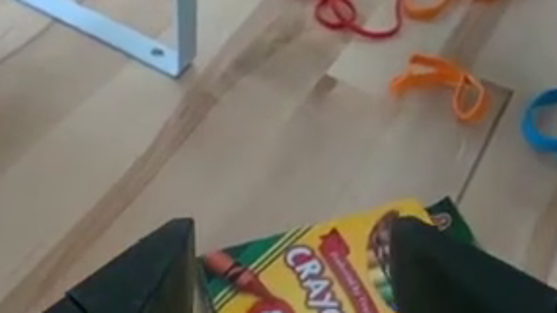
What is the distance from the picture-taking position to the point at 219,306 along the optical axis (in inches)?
9.06

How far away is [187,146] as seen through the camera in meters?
0.291

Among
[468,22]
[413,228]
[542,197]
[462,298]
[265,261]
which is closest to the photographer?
[462,298]

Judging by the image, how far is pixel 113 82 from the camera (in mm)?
313

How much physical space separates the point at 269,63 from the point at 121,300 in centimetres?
26.6

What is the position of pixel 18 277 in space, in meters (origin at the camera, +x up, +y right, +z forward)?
(-0.047, -0.102, 0.243)

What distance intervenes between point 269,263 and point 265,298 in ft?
0.050

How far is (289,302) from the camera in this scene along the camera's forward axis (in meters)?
0.232

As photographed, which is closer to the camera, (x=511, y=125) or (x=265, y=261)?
(x=265, y=261)

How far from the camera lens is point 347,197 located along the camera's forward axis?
0.281 metres

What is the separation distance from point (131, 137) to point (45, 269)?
0.074 m

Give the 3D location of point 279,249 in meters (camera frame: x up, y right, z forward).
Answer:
(-0.036, 0.000, 0.248)

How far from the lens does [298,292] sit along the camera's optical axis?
236 millimetres

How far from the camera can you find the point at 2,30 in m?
0.331

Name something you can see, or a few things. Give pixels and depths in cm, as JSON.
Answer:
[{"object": "yellow-green cardboard crayon box", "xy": [324, 312], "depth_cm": 23.1}]

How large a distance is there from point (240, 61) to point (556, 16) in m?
0.190

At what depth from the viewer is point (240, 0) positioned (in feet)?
1.186

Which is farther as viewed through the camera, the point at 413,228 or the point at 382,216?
the point at 382,216
